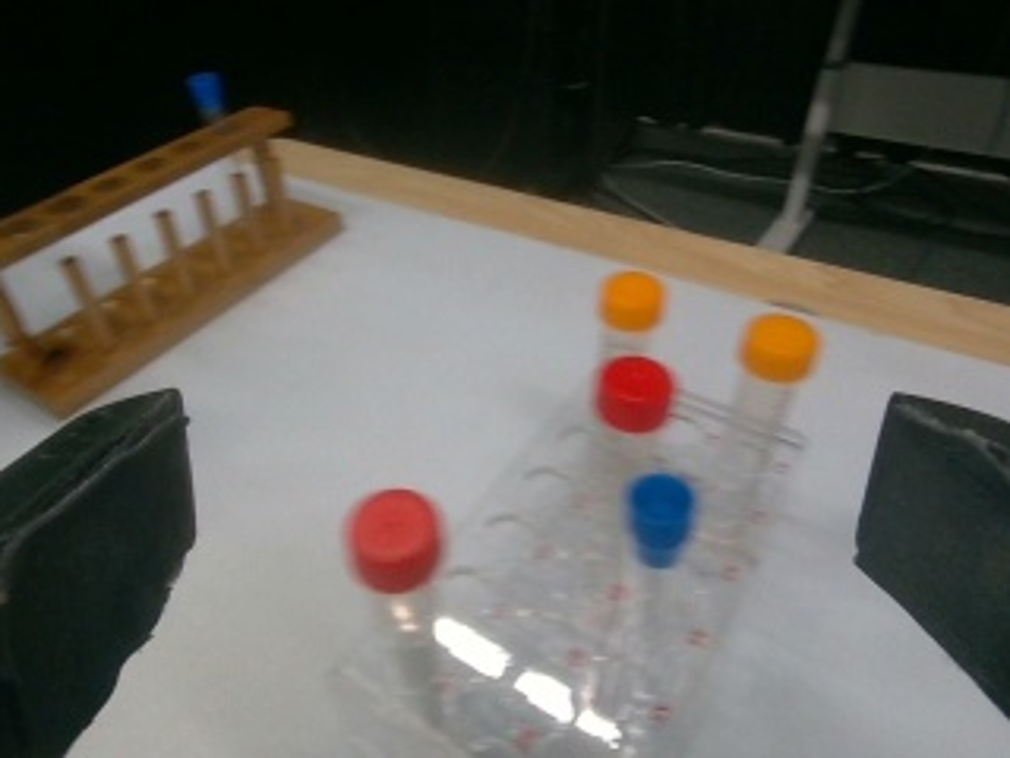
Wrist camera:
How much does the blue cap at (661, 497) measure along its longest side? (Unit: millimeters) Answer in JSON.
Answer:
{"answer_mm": 22}
